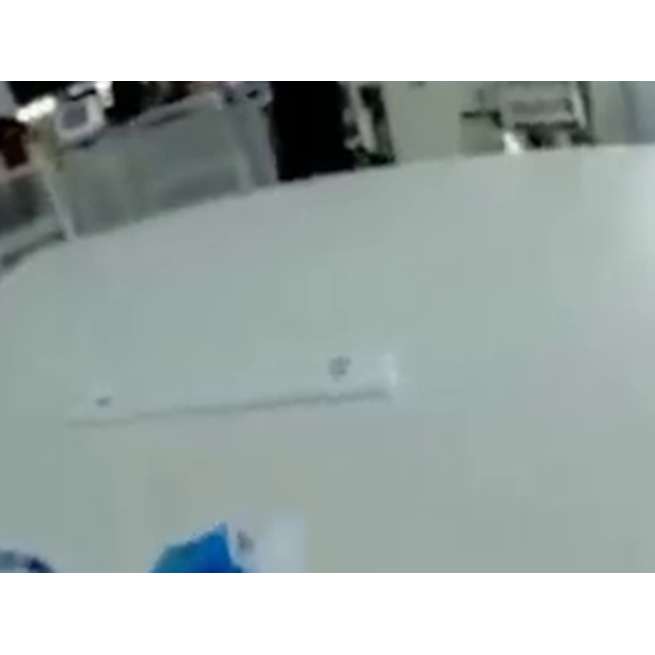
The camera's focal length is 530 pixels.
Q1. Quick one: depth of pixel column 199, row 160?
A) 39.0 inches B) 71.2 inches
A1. A

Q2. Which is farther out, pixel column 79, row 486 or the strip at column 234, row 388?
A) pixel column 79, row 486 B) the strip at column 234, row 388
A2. B

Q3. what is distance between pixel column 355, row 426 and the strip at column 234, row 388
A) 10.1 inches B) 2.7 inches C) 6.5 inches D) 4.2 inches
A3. D

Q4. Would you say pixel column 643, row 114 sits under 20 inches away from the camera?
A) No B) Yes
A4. A

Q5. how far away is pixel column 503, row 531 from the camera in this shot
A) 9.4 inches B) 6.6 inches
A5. A

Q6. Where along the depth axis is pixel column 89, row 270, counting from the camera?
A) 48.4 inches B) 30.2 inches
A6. B

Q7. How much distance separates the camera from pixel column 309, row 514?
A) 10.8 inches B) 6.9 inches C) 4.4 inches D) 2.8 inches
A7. A

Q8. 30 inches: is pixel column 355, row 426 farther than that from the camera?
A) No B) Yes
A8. A

